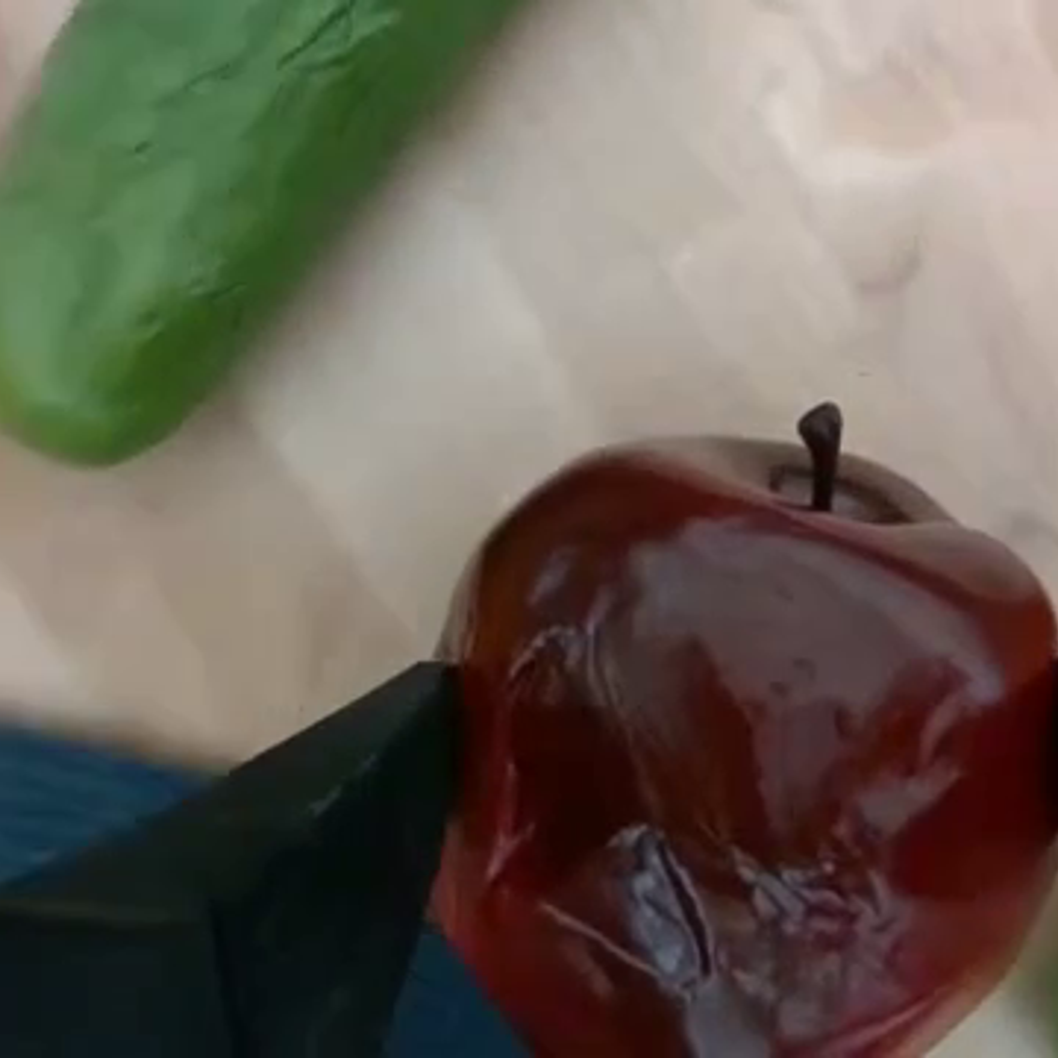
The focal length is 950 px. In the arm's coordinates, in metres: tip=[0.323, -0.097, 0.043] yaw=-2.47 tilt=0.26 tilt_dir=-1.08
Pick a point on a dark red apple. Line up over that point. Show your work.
Dark red apple: at (759, 733)
Spot straight below the gripper: (748, 695)
Error right in the picture: about -0.001 m
Error up in the picture: about 0.002 m
Picture right, in the arm's axes = (cos(yaw), sin(yaw)) = (cos(-2.47), sin(-2.47)) = (-0.783, -0.622)
Picture up, in the arm's axes = (-sin(yaw), cos(yaw)) = (0.622, -0.783)
Move = error right * picture right + error up * picture up = -0.001 * (-0.783, -0.622) + 0.002 * (0.622, -0.783) = (0.002, -0.001) m
New position = tip + move = (0.323, -0.097) + (0.002, -0.001) = (0.325, -0.098) m
Distance to move = sqrt(0.002^2 + (-0.001)^2) = 0.002 m
Lined up already (within 0.02 m)? 0.002 < 0.02, so yes
